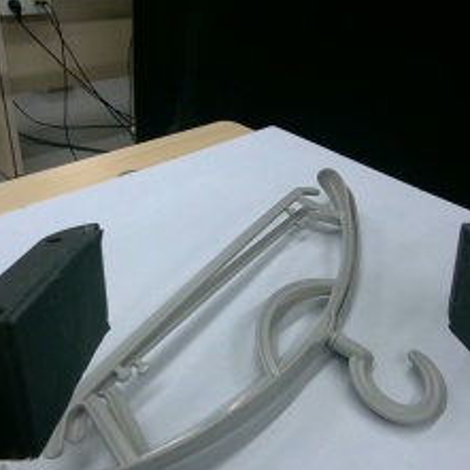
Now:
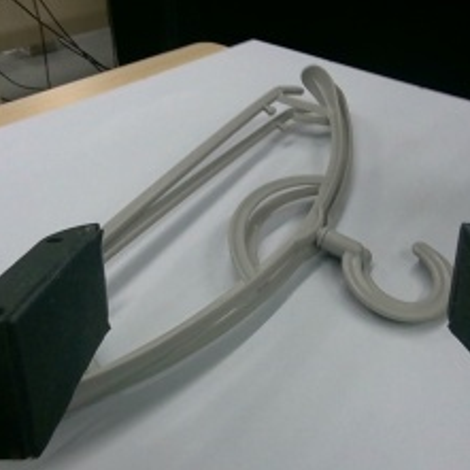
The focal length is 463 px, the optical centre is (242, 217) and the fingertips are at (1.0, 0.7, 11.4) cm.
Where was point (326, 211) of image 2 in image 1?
[337, 313]
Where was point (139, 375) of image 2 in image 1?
[175, 457]
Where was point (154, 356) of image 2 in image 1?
[189, 440]
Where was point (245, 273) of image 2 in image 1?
[269, 367]
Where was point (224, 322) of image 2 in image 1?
[249, 412]
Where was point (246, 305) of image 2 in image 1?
[267, 398]
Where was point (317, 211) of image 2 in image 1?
[330, 314]
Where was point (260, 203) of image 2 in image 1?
[281, 300]
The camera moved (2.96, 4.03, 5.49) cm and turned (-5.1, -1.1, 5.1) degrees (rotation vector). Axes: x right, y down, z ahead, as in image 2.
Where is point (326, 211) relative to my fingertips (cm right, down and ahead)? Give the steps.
In image 1: (337, 313)
Lens distortion: small
With the camera's turn undone = (337, 313) rotated by (5.1, 1.1, -5.1) degrees = (351, 262)
Shift in y = 262 − 211 = 51 px
Pixels from centre = 262 − 217 = 45 px
Depth = (focal length × move down − pixels from centre × move ahead) ÷ shift = (463 × 4.03 − 45 × 5.49) ÷ 51 = (1865.89 − 247.05) ÷ 51 = 1618.84 ÷ 51 = 31.7 cm
Right of the camera = (x − centre x) × depth ÷ focal length = (326 − 242) × 31.7 ÷ 463 = 5.8 cm
Down from the camera = (y − centre y) × depth ÷ focal length = (211 − 217) × 31.7 ÷ 463 = -0.4 cm
From the fingertips = (right, down, depth) − fingertips = (5.8, -0.4, 31.7) − (1.0, 0.7, 11.4) = (4.8, -1.1, 20.3) cm
Between the fingers? no
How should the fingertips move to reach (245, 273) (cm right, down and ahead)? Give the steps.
In image 1: (269, 367)
Lens distortion: small
With the camera's turn undone = (269, 367) rotated by (5.1, 1.1, -5.1) degrees = (288, 320)
Shift in y = 320 − 273 = 47 px
Pixels from centre = 320 − 217 = 103 px
Depth = (focal length × move down − pixels from centre × move ahead) ÷ shift = (463 × 4.03 − 103 × 5.49) ÷ 47 = (1865.89 − 565.47) ÷ 47 = 1300.42 ÷ 47 = 27.7 cm
Right of the camera = (x − centre x) × depth ÷ focal length = (245 − 242) × 27.7 ÷ 463 = 0.2 cm
Down from the camera = (y − centre y) × depth ÷ focal length = (273 − 217) × 27.7 ÷ 463 = 3.4 cm
From the fingertips = (right, down, depth) − fingertips = (0.2, 3.4, 27.7) − (1.0, 0.7, 11.4) = (-0.8, 2.7, 16.3) cm
Between the fingers? no
